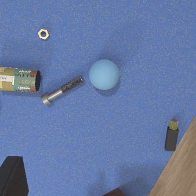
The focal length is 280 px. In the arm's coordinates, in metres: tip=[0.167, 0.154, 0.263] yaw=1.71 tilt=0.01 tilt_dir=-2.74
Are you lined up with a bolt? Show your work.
Bolt: at (61, 90)
Spot straight below the gripper: (113, 33)
Gap right in the picture ≈ -0.079 m
Gap up in the picture ≈ -0.080 m
Picture right, in the arm's axes = (cos(yaw), sin(yaw)) = (cos(1.71), sin(1.71)) = (-0.139, 0.990)
Picture up, in the arm's axes = (-sin(yaw), cos(yaw)) = (-0.990, -0.139)
Move = gap right × picture right + gap up × picture up = -0.079 × (-0.139, 0.990) + (-0.080) × (-0.990, -0.139) = (0.090, -0.067) m
Goal = tip + move = (0.167, 0.154) + (0.090, -0.067) = (0.257, 0.087) m
Distance to move = √(0.090² + (-0.067)²) = 0.112 m
Lined up (within 0.02 m)? 0.112 ≥ 0.02, so no
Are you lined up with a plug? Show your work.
Plug: at (171, 135)
Spot straight below the gripper: (113, 33)
Gap right in the picture ≈ 0.088 m
Gap up in the picture ≈ -0.164 m
Picture right, in the arm's axes = (cos(yaw), sin(yaw)) = (cos(1.71), sin(1.71)) = (-0.139, 0.990)
Picture up, in the arm's axes = (-sin(yaw), cos(yaw)) = (-0.990, -0.139)
Move = gap right × picture right + gap up × picture up = 0.088 × (-0.139, 0.990) + (-0.164) × (-0.990, -0.139) = (0.150, 0.110) m
Goal = tip + move = (0.167, 0.154) + (0.150, 0.110) = (0.317, 0.264) m
Distance to move = √(0.150² + 0.110²) = 0.186 m
Lined up (within 0.02 m)? 0.186 ≥ 0.02, so no
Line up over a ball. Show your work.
Ball: at (104, 74)
Spot straight below the gripper: (113, 33)
Gap right in the picture ≈ -0.013 m
Gap up in the picture ≈ -0.046 m
Picture right, in the arm's axes = (cos(yaw), sin(yaw)) = (cos(1.71), sin(1.71)) = (-0.139, 0.990)
Picture up, in the arm's axes = (-sin(yaw), cos(yaw)) = (-0.990, -0.139)
Move = gap right × picture right + gap up × picture up = -0.013 × (-0.139, 0.990) + (-0.046) × (-0.990, -0.139) = (0.047, -0.006) m
Goal = tip + move = (0.167, 0.154) + (0.047, -0.006) = (0.214, 0.148) m
Distance to move = √(0.047² + (-0.006)²) = 0.047 m
Lined up before the move (within 0.02 m)? 0.047 ≥ 0.02, so no
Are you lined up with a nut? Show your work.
Nut: at (42, 36)
Spot straight below the gripper: (113, 33)
Gap right in the picture ≈ -0.099 m
Gap up in the picture ≈ -0.001 m
Picture right, in the arm's axes = (cos(yaw), sin(yaw)) = (cos(1.71), sin(1.71)) = (-0.139, 0.990)
Picture up, in the arm's axes = (-sin(yaw), cos(yaw)) = (-0.990, -0.139)
Move = gap right × picture right + gap up × picture up = -0.099 × (-0.139, 0.990) + (-0.001) × (-0.990, -0.139) = (0.015, -0.098) m
Goal = tip + move = (0.167, 0.154) + (0.015, -0.098) = (0.182, 0.056) m
Distance to move = √(0.015² + (-0.098)²) = 0.099 m
Lined up (within 0.02 m)? 0.099 ≥ 0.02, so no
